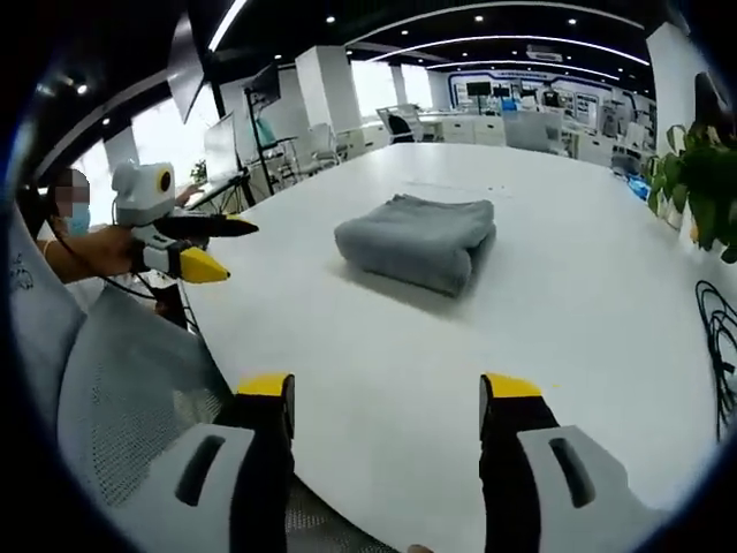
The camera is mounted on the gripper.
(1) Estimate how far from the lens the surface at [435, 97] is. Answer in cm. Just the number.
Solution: 543
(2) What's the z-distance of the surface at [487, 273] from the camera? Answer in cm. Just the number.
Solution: 28
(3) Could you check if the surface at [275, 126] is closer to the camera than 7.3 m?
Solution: yes
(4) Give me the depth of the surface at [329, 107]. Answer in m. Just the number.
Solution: 3.70
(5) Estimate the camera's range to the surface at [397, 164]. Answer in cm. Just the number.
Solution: 80
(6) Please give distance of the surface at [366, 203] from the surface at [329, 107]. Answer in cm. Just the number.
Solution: 434
